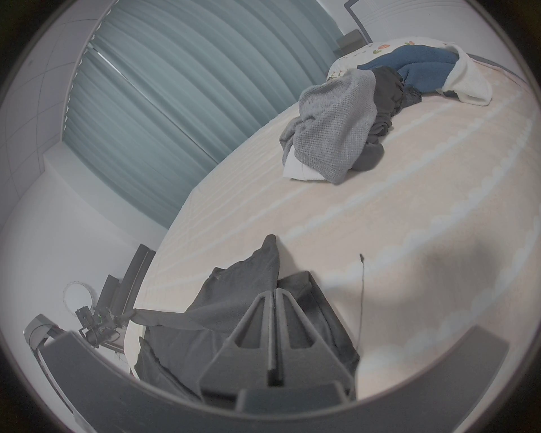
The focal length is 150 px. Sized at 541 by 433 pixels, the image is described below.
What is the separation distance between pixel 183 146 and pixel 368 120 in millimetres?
1668

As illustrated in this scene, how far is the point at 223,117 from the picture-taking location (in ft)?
3.72

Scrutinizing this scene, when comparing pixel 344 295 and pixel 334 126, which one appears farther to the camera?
pixel 334 126

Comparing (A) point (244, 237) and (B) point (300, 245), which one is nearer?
(B) point (300, 245)

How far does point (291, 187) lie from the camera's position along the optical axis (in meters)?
0.26

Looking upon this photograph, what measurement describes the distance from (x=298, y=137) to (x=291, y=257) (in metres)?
0.15

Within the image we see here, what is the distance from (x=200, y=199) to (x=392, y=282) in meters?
0.86

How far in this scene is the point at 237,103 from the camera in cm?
105.7

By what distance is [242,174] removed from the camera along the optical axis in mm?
503

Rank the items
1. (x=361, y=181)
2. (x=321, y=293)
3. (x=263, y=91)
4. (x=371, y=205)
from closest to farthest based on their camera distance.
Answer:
(x=321, y=293) < (x=371, y=205) < (x=361, y=181) < (x=263, y=91)

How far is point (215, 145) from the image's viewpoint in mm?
1320

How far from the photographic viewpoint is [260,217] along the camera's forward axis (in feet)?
0.87

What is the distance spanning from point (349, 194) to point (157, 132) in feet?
6.00

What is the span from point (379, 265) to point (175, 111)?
171.6cm

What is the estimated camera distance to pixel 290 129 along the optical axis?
28.6 cm

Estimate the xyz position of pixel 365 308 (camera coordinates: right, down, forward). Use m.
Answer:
(0.078, 0.074, 0.094)

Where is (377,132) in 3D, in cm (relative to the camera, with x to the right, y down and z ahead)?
(15.6, -12.3, 16.4)

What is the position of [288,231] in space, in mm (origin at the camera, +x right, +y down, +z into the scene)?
(25, 21, 201)

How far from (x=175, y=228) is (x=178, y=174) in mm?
1029

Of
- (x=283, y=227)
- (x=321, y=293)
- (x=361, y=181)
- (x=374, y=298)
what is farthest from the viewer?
(x=283, y=227)

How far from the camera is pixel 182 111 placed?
3.454 ft

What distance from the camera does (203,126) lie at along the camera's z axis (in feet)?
3.85

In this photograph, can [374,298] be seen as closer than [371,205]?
Yes
